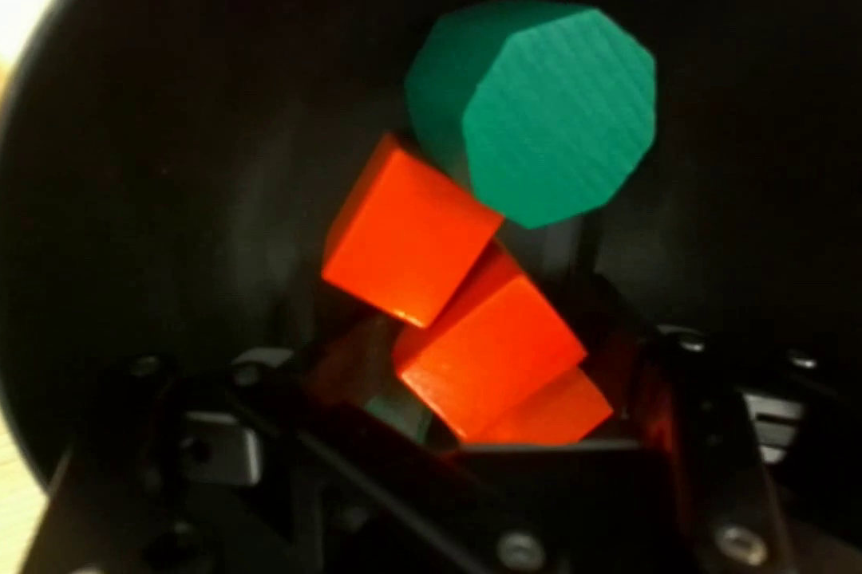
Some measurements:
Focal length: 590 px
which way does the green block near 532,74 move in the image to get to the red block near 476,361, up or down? down
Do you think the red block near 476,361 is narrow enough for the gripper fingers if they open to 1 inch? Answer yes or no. No.
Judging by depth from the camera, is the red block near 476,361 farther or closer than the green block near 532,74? farther
